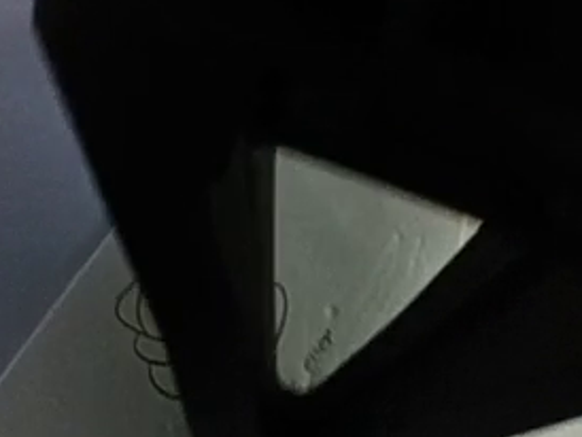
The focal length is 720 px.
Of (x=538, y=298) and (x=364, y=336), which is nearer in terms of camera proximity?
(x=538, y=298)

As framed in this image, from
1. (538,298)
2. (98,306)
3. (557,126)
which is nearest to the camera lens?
(557,126)

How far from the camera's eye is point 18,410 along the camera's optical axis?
95 mm

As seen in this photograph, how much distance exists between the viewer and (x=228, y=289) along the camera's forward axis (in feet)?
0.190

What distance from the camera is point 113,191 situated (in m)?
0.051

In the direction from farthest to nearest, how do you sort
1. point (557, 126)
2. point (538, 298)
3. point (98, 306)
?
point (98, 306), point (538, 298), point (557, 126)

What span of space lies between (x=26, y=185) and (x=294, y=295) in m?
0.044

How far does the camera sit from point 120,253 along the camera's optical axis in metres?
0.105

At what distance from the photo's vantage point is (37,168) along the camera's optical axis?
4.19 inches

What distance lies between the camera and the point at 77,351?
0.099m

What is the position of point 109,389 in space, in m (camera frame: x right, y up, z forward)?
(-0.026, -0.024, 0.098)

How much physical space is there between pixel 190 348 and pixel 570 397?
0.116 feet

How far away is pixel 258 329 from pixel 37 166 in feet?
0.183

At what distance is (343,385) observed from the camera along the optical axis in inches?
3.19

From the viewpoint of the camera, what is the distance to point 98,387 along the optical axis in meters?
0.098

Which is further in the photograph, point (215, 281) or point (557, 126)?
point (215, 281)

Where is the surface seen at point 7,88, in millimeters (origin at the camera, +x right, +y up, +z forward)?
(-45, 22, 110)

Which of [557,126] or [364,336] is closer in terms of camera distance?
[557,126]

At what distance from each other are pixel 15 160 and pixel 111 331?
0.101ft

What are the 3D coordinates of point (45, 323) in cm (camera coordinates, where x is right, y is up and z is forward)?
(-3.5, -1.5, 10.0)

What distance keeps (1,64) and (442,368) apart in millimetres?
86

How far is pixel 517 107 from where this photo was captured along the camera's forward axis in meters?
0.034
